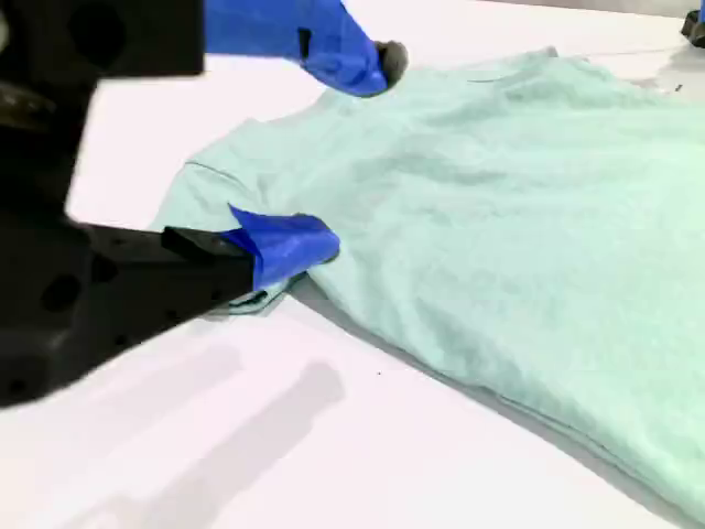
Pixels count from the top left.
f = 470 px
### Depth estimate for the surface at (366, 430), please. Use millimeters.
~138 millimeters

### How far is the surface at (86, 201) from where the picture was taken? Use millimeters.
~238 millimeters

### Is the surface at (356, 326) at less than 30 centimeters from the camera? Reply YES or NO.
YES

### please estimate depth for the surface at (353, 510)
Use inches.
~5 inches

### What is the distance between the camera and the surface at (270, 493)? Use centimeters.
~13 centimeters

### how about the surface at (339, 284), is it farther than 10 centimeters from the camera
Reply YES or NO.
YES

